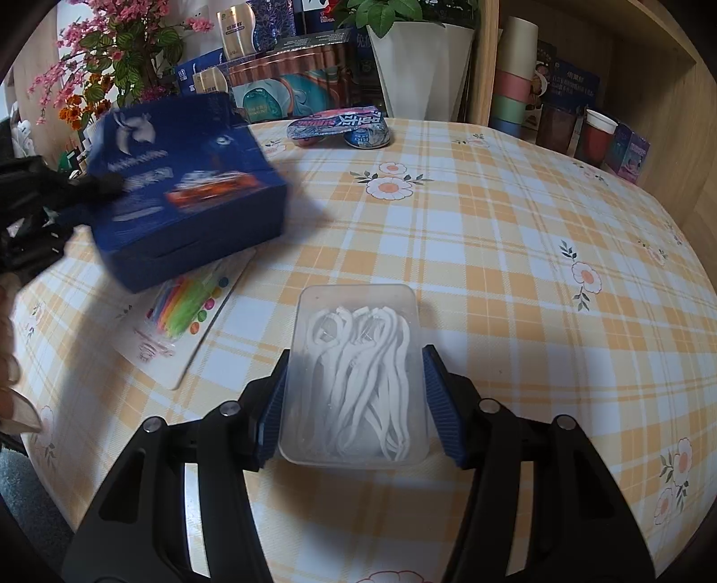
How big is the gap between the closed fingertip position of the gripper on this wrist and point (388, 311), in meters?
0.029

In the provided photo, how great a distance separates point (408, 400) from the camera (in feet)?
0.347

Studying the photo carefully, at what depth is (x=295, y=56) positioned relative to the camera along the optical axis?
313 mm

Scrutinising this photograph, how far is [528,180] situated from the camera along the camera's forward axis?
24.0cm

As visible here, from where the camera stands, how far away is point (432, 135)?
0.310 meters

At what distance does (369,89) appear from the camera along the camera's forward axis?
19.37 inches

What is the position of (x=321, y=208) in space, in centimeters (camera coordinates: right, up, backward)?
(-2.9, 6.2, -20.8)

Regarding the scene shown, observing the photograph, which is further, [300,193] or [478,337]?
[300,193]

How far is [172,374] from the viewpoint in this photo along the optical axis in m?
0.123

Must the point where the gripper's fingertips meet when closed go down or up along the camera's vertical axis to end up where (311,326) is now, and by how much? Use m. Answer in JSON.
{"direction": "up", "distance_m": 0.018}

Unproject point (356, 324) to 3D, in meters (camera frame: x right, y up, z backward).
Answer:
(-0.001, -0.017, -0.127)

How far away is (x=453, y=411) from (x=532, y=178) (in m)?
0.283

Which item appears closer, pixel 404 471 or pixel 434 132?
pixel 404 471

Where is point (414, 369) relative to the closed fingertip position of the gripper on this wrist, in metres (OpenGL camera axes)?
(0.023, 0.001, 0.015)

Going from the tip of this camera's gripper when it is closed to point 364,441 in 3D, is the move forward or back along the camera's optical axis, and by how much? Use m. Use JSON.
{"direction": "back", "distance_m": 0.034}

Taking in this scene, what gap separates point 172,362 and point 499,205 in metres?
0.265

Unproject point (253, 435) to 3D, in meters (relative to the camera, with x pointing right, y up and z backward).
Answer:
(-0.031, -0.043, -0.067)

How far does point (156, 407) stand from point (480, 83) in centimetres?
49.2

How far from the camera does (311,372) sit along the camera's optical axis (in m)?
0.115

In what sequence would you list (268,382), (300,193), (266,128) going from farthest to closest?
(266,128), (300,193), (268,382)

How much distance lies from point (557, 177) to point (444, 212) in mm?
199

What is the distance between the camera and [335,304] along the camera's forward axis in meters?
0.134

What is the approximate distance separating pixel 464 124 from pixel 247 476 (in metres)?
0.457

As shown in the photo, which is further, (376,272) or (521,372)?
(376,272)

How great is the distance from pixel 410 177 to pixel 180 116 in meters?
0.206

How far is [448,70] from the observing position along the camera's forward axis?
306 millimetres

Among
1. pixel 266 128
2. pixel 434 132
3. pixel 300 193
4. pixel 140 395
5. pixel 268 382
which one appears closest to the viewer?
pixel 268 382
